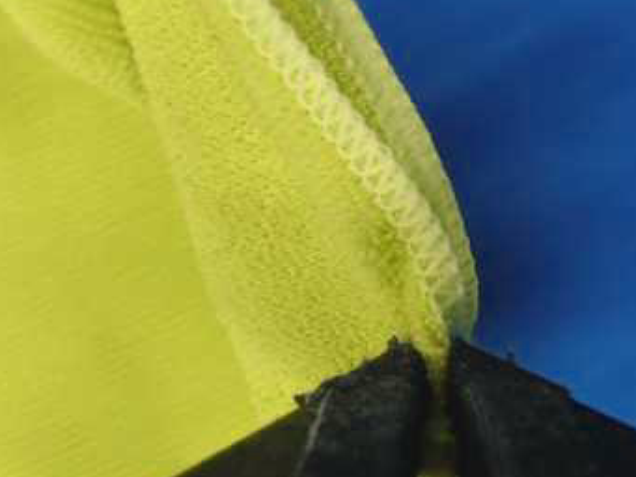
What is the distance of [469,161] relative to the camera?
24.7 centimetres

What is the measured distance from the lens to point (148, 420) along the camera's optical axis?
0.783 feet

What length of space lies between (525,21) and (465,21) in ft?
0.040

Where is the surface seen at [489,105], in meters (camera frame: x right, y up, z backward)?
(0.035, 0.027, -0.248)

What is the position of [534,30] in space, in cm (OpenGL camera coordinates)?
(4.4, 4.3, -24.9)

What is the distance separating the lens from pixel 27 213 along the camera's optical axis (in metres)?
0.244

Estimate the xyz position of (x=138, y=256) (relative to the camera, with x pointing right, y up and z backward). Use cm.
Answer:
(-3.5, -0.4, -24.2)

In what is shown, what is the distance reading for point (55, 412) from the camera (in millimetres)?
239

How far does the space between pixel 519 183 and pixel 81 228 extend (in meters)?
0.088

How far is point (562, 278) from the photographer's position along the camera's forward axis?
0.245 meters

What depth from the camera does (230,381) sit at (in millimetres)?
239

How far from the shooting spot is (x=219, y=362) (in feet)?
0.784

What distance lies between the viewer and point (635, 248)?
245 millimetres

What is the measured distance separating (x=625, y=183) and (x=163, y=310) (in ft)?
0.319

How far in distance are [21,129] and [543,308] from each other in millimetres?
110

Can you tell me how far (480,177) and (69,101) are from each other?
0.273 feet

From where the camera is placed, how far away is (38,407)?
0.240 metres
